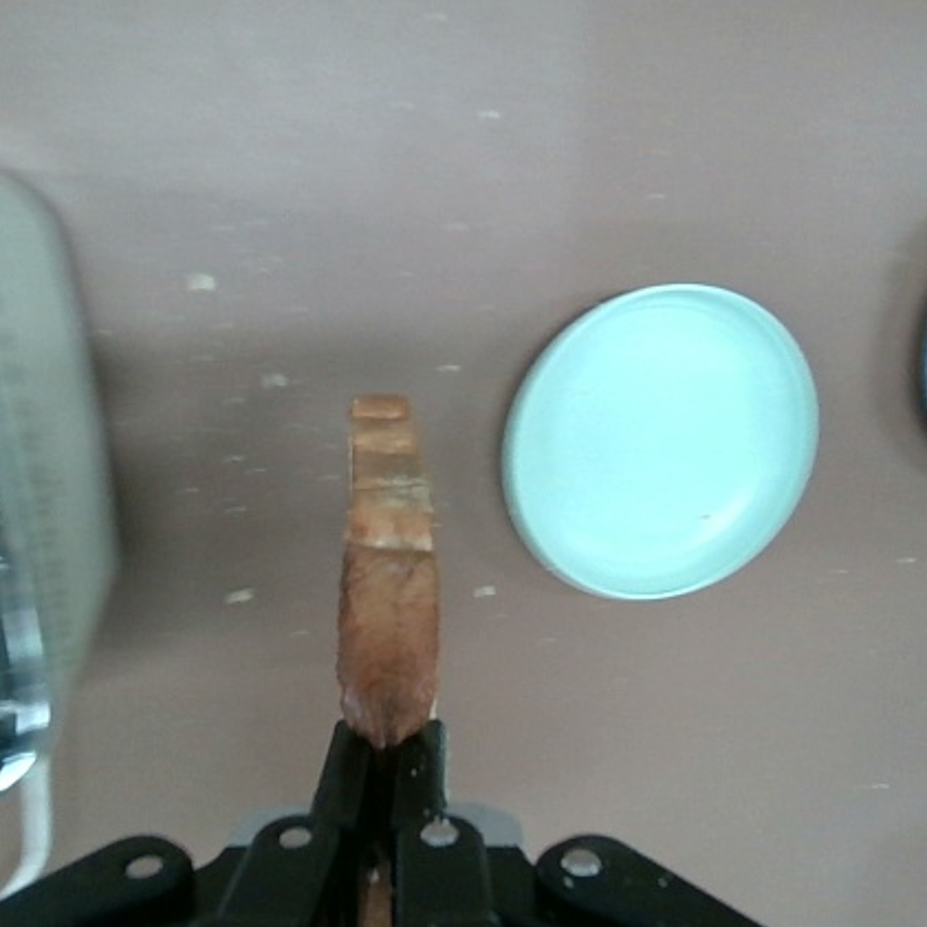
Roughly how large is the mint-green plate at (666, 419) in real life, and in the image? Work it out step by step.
Physical size: about 19.8 cm
Edges: (661, 287), (661, 597)
Apparent size = 597 - 287 = 310 px
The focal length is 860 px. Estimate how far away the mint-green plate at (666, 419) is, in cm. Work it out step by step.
Distance = focal length * physical size / apparent size = 860 * 19.8 / 310 = 54.9 cm
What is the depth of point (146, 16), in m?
0.421
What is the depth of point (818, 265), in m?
0.532
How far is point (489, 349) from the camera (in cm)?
50.2
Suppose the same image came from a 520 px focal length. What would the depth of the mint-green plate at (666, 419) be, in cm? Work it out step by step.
Distance = focal length * physical size / apparent size = 520 * 19.8 / 310 = 33.2 cm
